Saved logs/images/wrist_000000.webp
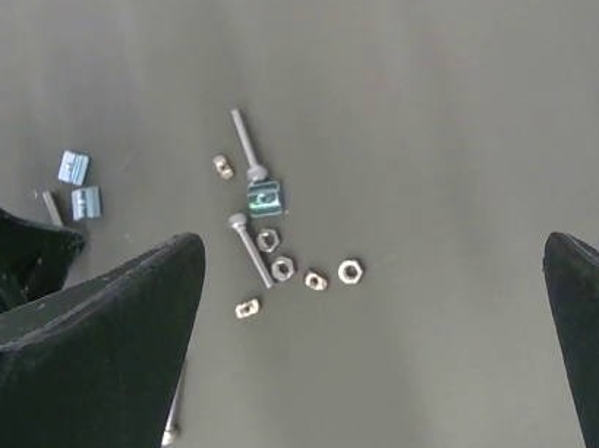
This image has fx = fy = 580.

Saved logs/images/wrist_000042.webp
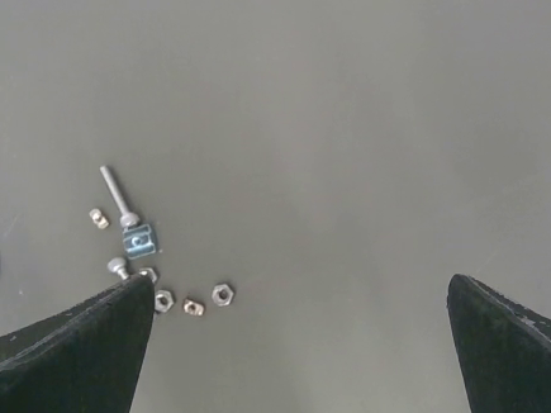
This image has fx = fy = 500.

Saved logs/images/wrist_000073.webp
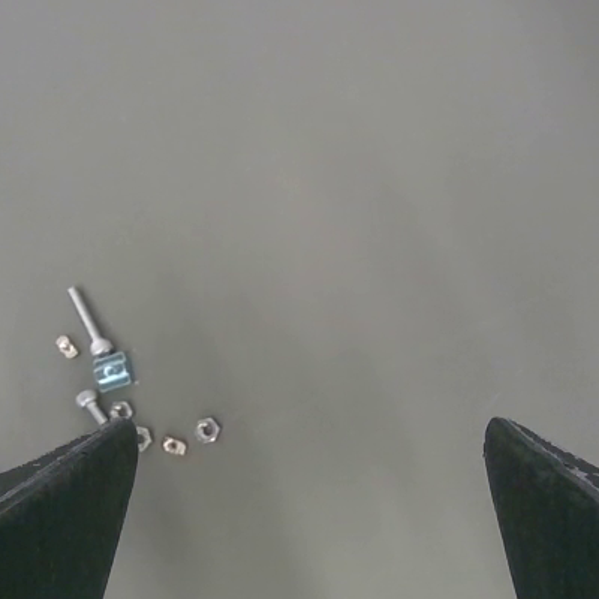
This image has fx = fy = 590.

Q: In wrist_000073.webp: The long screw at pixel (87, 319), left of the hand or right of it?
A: left
